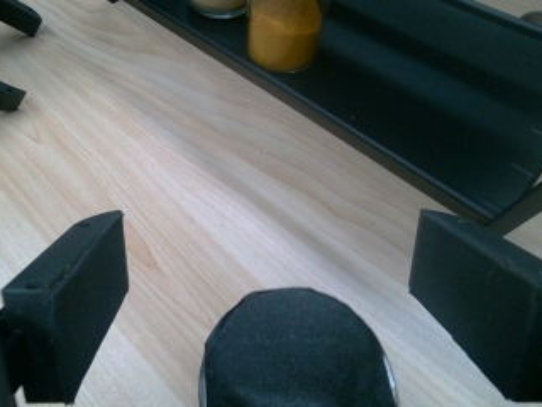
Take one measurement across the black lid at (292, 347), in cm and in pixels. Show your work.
Physical size ≈ 4.7 cm
Edges: (205, 347), (381, 347)
Size in the image = 381 - 205 = 176 px
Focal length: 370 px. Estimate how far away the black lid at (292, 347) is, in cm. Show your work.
Distance from the camera = focal length · physical size / size in the image = 370 · 4.7 / 176 = 9.9 cm
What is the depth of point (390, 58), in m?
0.295
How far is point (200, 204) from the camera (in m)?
0.243
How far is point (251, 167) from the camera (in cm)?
25.8
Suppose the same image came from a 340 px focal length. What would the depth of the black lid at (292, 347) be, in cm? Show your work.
Distance from the camera = focal length · physical size / size in the image = 340 · 4.7 / 176 = 9.1 cm
